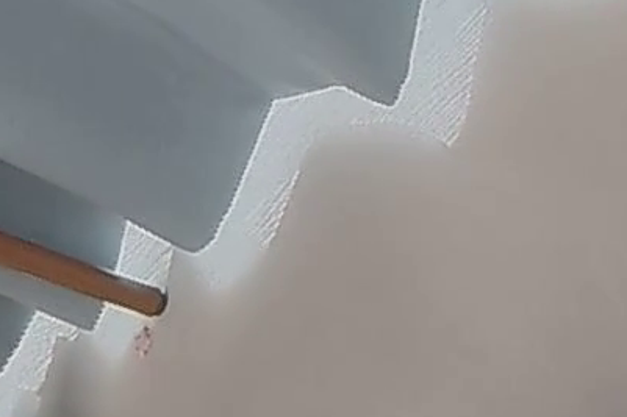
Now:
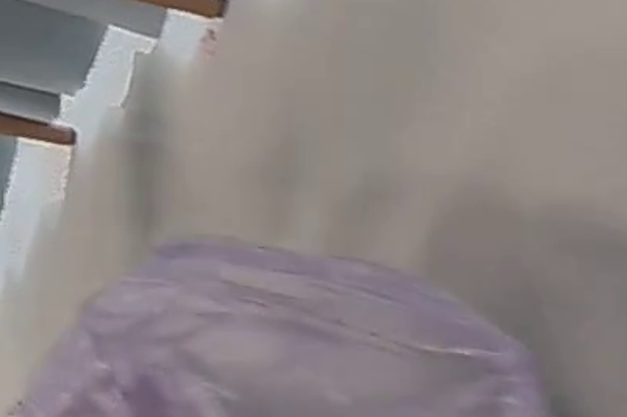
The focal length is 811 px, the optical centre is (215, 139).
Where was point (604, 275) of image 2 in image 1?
out of view
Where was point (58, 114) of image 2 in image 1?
out of view
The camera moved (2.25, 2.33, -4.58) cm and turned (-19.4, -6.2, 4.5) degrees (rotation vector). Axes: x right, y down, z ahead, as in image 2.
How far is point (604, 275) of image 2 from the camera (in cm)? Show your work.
In image 1: out of view, so can't triangulate
Estimated depth ≈ 38.8 cm
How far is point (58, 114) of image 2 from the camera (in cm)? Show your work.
In image 1: out of view, so can't triangulate
Estimated depth ≈ 98.6 cm
